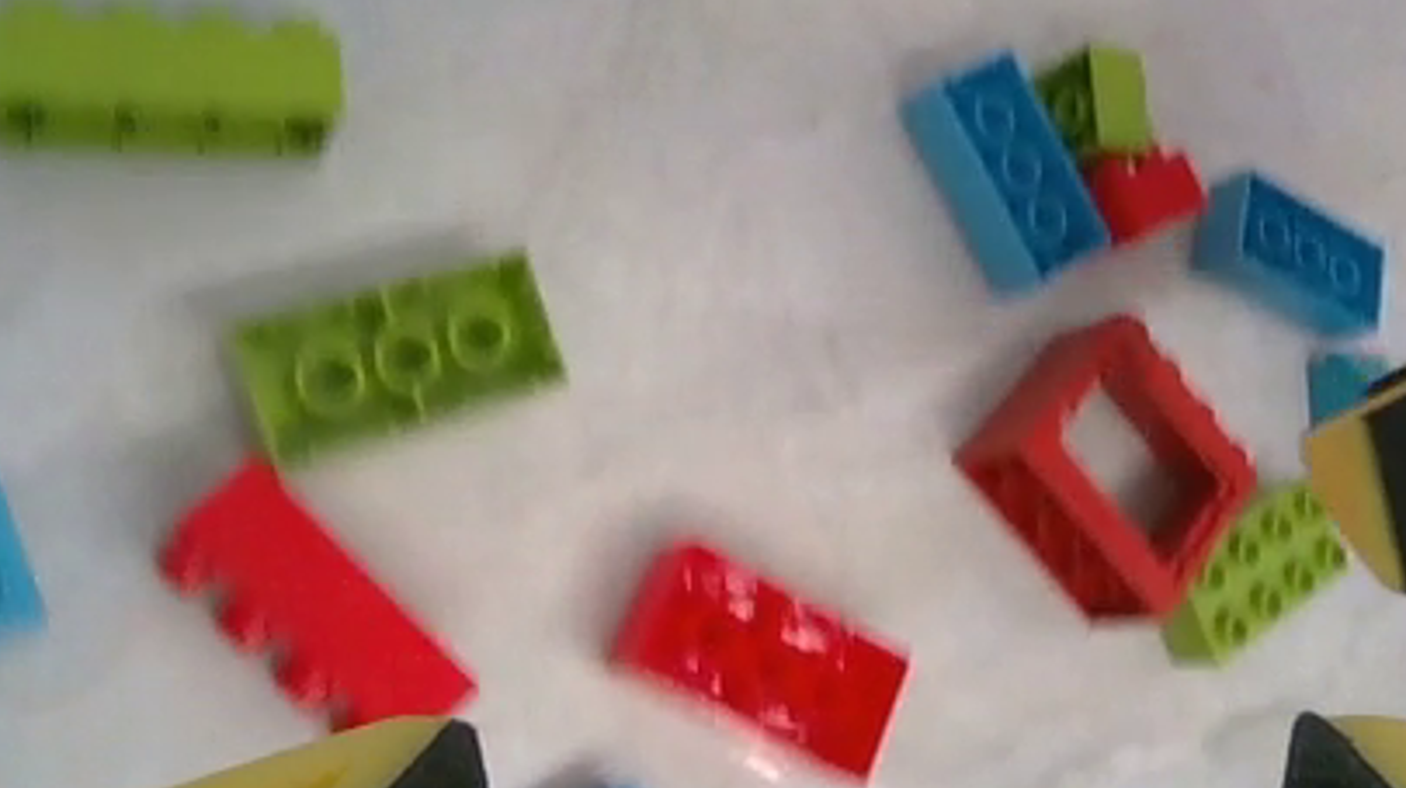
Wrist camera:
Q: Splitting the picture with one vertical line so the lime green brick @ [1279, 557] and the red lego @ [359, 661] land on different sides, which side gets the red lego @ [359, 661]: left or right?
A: left
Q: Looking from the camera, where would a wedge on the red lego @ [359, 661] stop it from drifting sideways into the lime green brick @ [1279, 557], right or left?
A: right
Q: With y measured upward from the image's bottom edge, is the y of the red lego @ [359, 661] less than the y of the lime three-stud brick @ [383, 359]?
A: yes
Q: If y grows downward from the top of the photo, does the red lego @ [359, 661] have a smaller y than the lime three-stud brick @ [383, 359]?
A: no
